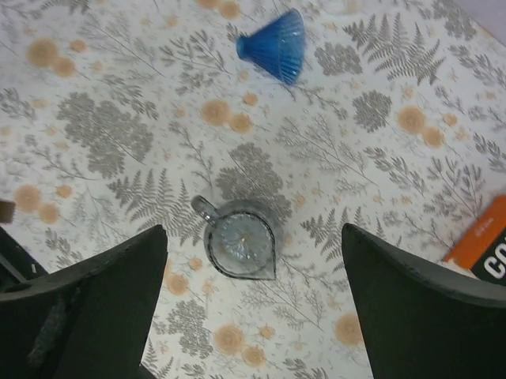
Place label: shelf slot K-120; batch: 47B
Range to the orange box at pixel (490, 245)?
0.384 meters
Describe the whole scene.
A pale surface printed with grey leaves and tan flowers or dots fills most of the view. A clear round container with a handle sits near the middle, a blue cone-shaped object lies near the top, and an orange and black item is partly visible at the right edge. Two dark gripper fingers reach in from the bottom corners.
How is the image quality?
Slightly soft, with even, muted lighting.
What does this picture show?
A gripper's two dark fingers point at a clear glass or plastic container on a floral-patterned surface, with a blue cone-shaped object and part of an orange and black item nearby.
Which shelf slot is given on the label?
K-120
Is the gripper currently to the right of the orange box at pixel (490, 245), so that it must move left?
No
